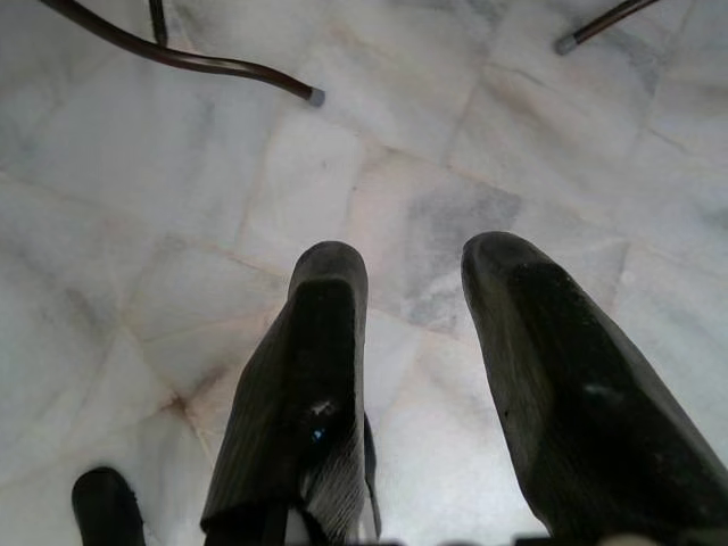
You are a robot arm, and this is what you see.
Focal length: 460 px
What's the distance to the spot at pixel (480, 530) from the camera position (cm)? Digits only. 64.8
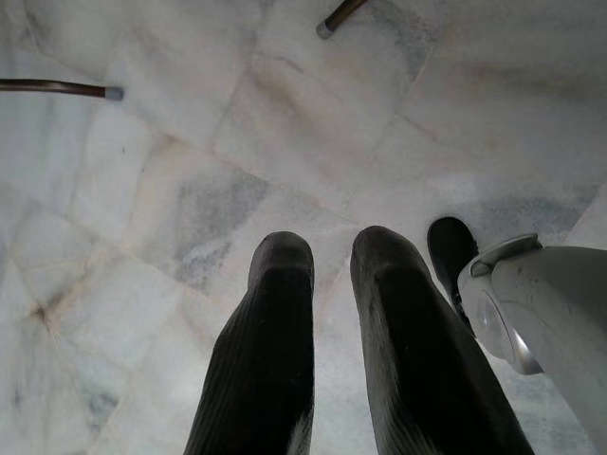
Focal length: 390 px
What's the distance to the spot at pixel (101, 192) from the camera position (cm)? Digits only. 81.0
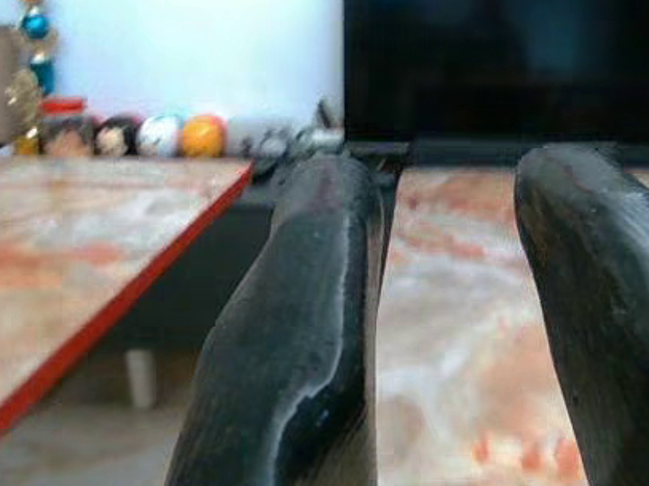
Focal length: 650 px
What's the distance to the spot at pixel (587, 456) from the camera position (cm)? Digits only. 7.9
